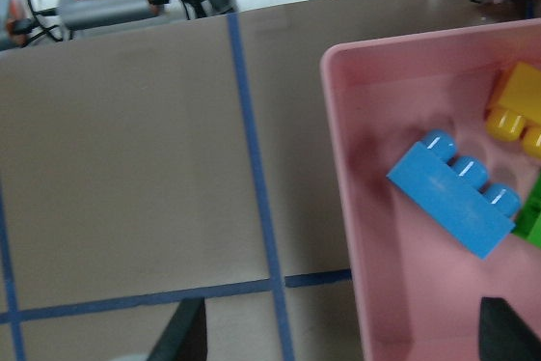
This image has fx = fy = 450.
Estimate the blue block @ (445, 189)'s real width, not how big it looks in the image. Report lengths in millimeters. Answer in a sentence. A gripper closing on the blue block @ (445, 189) needs an opening of about 55 mm.
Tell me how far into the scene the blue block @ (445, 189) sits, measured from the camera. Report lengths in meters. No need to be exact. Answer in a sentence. From the viewpoint of this photo, the blue block @ (445, 189) is 0.34 m away.
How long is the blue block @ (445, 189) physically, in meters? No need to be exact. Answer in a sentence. The length of the blue block @ (445, 189) is about 0.10 m.
